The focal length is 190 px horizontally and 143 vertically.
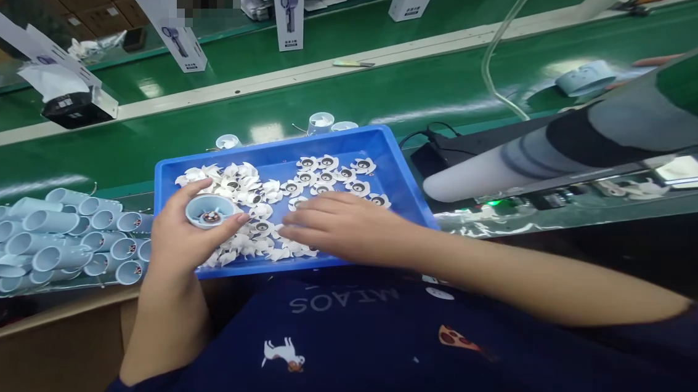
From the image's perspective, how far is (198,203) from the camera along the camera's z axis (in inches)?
6.99

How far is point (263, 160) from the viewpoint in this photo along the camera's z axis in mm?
384

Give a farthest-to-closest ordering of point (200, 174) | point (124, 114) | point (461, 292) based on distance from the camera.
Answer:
point (124, 114) > point (200, 174) > point (461, 292)

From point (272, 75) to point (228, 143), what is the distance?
318mm

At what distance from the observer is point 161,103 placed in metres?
0.42

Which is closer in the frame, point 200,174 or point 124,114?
point 200,174

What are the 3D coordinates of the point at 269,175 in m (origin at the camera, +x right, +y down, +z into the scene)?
(-0.165, -0.060, 0.394)

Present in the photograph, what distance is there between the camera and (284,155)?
39.8cm

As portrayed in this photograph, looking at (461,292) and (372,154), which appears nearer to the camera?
(461,292)

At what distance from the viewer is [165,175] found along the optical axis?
11.40 inches

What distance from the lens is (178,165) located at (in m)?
0.30

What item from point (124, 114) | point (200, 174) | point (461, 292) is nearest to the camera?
point (461, 292)

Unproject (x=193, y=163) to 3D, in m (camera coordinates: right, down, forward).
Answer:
(-0.304, -0.091, 0.318)

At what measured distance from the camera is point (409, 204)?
1.222ft

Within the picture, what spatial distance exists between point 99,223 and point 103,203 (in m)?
0.06

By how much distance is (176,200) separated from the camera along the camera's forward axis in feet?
0.49

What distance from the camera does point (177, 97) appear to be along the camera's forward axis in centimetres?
43.9

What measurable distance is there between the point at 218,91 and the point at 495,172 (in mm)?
643

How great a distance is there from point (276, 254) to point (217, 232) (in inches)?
6.86

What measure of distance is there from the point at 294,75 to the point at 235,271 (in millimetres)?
658

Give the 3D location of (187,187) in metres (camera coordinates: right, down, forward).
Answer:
(-0.162, -0.013, 0.161)

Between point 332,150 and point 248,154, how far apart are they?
0.18 meters
